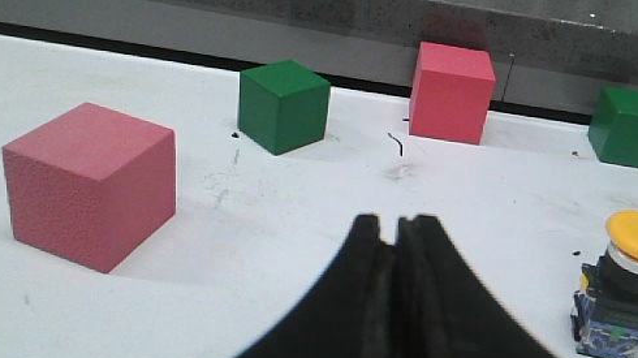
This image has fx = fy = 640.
the on-screen vertical direction for getting the pink cube at 91,176 to the green cube at 285,99 is up
compared to the pink cube at 91,176, the green cube at 285,99 is more to the right in this shot.
